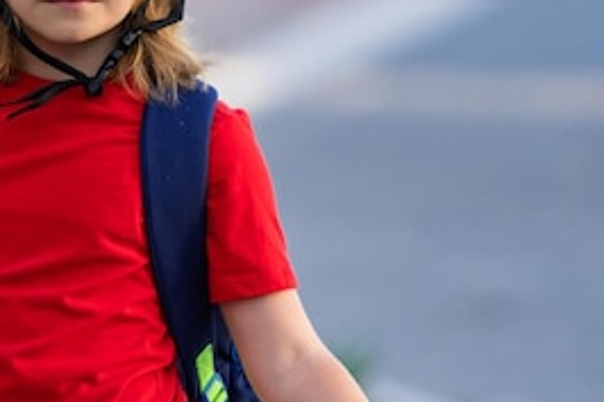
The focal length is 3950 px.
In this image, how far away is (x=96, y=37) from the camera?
488cm

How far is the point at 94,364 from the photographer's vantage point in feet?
15.5

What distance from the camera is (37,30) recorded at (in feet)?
15.8

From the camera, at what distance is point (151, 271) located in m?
4.80

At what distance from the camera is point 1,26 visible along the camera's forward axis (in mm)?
4860

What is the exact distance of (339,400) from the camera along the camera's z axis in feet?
15.5

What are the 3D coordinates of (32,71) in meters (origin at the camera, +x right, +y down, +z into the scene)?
(-0.34, -0.16, 4.93)

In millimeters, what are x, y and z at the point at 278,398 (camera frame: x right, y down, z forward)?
(-29, 239, 4779)

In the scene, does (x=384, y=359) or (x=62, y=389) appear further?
(x=384, y=359)

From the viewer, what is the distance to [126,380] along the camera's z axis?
477 cm

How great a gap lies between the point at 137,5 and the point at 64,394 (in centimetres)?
51

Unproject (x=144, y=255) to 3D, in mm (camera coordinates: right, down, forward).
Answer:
(-191, 66, 4782)

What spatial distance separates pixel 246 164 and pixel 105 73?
205 millimetres

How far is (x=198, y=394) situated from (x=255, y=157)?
32cm

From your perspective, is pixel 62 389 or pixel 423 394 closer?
pixel 62 389

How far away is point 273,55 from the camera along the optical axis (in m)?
19.5

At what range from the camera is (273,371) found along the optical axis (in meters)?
4.77

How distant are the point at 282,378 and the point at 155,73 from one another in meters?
0.41

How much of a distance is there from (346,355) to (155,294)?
15.8ft

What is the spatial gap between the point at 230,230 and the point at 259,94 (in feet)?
43.6
